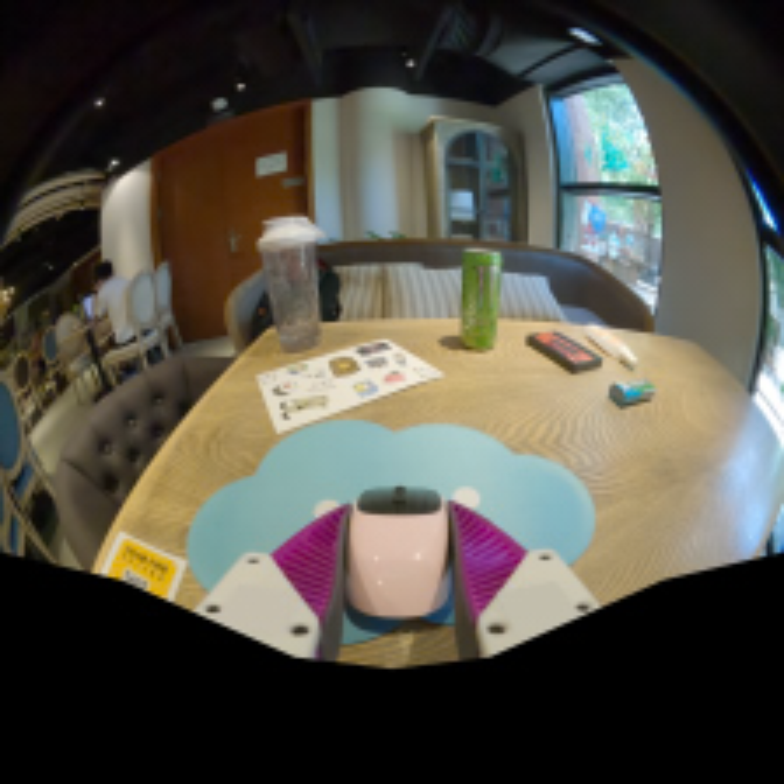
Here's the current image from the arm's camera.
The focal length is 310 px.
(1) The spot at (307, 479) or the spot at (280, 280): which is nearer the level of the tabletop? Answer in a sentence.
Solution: It's the spot at (307, 479).
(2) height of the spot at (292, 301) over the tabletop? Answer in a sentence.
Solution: Its height is 3.4 in.
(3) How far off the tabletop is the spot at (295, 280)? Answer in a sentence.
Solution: It's 4.7 in up.
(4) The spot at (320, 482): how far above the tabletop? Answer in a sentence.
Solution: It's 0.0 in up.
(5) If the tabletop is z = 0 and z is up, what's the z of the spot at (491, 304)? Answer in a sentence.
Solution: Its height is 2.9 in.
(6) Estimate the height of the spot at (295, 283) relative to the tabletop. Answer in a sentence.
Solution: It's 4.5 in up.
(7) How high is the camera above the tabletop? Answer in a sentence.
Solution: It's 7.3 in up.
